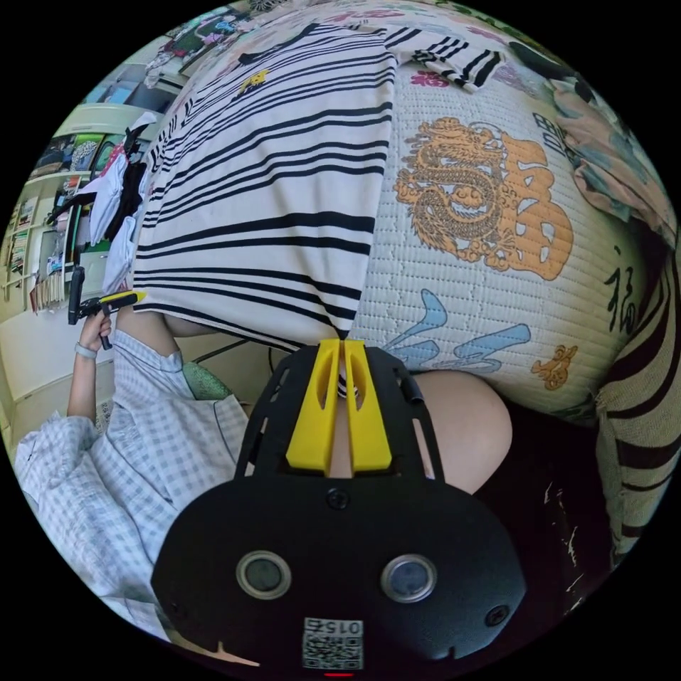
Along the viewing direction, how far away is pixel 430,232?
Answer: Along the camera's viewing axis, pixel 430,232 is 15.1cm out.
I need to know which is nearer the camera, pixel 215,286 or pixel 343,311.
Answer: In this photo, of pixel 215,286 and pixel 343,311, the one closer to the camera is pixel 343,311.
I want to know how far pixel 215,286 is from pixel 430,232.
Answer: The actual distance between pixel 215,286 and pixel 430,232 is close to 28.3cm.
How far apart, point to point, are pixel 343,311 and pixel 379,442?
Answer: In the real scene, pixel 343,311 and pixel 379,442 are separated by 14.6cm, point to point.
